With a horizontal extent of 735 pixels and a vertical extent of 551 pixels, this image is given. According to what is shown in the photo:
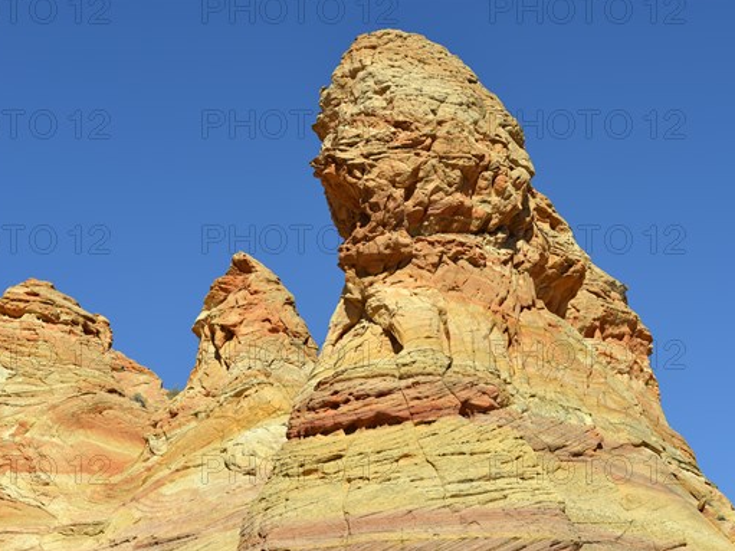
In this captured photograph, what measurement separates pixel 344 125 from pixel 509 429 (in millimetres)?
9281

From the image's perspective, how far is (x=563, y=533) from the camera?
880 inches

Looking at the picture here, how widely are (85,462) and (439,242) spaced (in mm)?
17784

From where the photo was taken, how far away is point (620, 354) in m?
39.7

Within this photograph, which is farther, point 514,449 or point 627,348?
point 627,348

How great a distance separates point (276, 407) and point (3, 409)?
10.2 metres

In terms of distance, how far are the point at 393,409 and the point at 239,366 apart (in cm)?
1710

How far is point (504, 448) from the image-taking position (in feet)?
79.1

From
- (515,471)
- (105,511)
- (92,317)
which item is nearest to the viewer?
(515,471)

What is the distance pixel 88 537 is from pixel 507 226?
14922 millimetres

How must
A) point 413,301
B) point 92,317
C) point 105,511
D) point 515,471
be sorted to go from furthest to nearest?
1. point 92,317
2. point 105,511
3. point 413,301
4. point 515,471

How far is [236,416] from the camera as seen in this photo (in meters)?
38.8

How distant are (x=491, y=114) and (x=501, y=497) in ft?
40.4

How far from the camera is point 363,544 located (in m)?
22.5

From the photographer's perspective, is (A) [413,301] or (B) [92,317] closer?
(A) [413,301]

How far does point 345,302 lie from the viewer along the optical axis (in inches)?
1181

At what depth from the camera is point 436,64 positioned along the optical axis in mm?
32935

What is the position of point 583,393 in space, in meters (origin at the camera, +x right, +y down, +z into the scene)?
(4.71, 2.57, 29.43)

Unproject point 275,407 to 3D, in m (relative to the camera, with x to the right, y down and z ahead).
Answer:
(-2.65, 3.81, 38.65)

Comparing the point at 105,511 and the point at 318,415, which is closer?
the point at 318,415

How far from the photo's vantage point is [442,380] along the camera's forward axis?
25566 mm

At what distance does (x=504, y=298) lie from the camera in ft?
97.5

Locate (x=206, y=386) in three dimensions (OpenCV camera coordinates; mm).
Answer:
(-5133, 3529, 42761)
